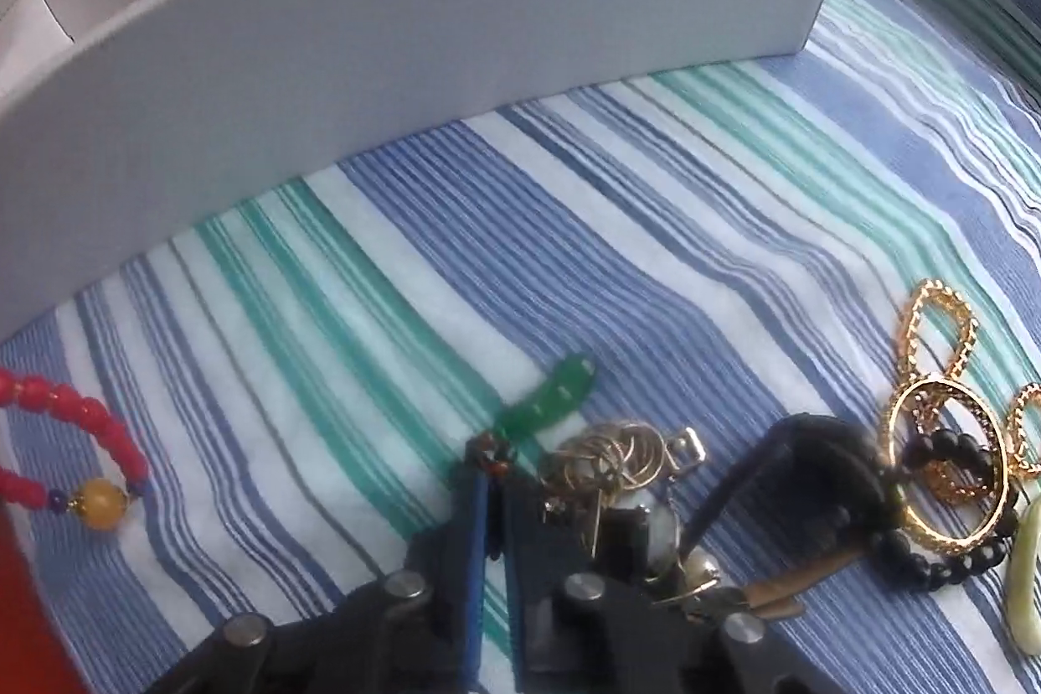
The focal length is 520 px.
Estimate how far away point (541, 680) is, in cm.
6.5
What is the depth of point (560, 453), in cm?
13.3
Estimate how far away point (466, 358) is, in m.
0.152
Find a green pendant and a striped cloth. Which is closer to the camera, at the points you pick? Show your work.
Green pendant: pixel (563, 393), depth ≈ 14.4 cm
Striped cloth: pixel (730, 234), depth ≈ 16.8 cm
Compare the depths: 14.4 < 16.8
Closer: green pendant
